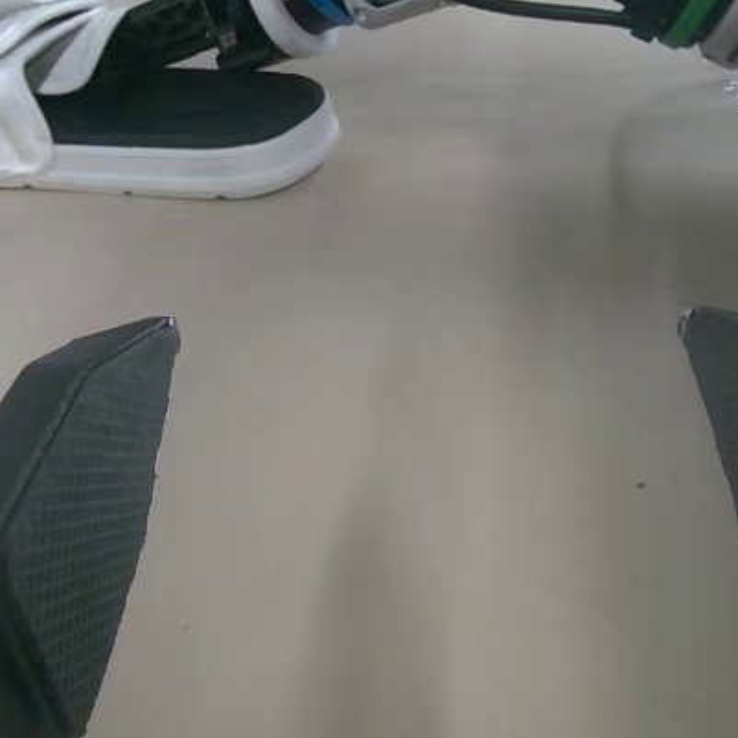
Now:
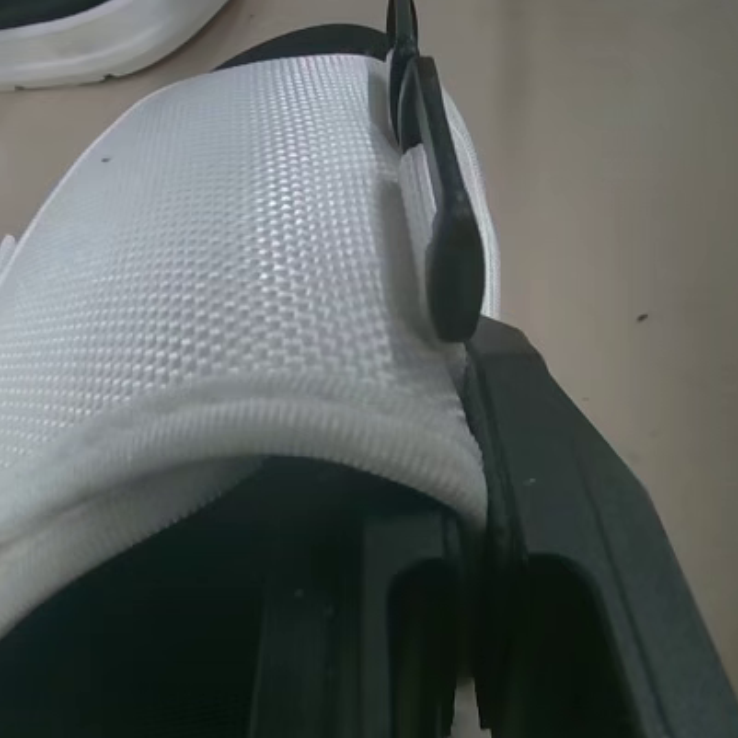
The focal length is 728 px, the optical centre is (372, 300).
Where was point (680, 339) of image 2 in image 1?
[651, 507]
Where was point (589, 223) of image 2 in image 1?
[585, 414]
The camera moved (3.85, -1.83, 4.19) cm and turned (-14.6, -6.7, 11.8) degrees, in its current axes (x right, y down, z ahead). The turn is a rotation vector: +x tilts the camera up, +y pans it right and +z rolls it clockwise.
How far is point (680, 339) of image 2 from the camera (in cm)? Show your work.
Match in image 1: (651, 507)
Lens distortion: small
Without the rotation = (651, 507) rotated by (14.6, 6.7, -11.8) degrees = (762, 252)
Shift in y = 252 - 339 = -87 px
Pixels from centre = 252 - 300 = -48 px
Depth = (focal length × move down - pixels from centre × move ahead) / shift = (728 × (-1.83) - (-48) × 4.19) / (-87) = (-1332.24 - (-201.12)) / (-87) = -1131.12 / (-87) = 13.0 cm
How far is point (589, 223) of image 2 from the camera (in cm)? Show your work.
Match in image 1: (585, 414)
Lens distortion: small
Without the rotation = (585, 414) rotated by (14.6, 6.7, -11.8) degrees = (682, 172)
Shift in x = 682 - 589 = 93 px
Pixels from centre = 682 - 372 = 310 px
Depth = (focal length × move right - pixels from centre × move ahead) / shift = (728 × 3.85 - 310 × 4.19) / 93 = (2802.8 - 1298.9) / 93 = 1503.9 / 93 = 16.2 cm
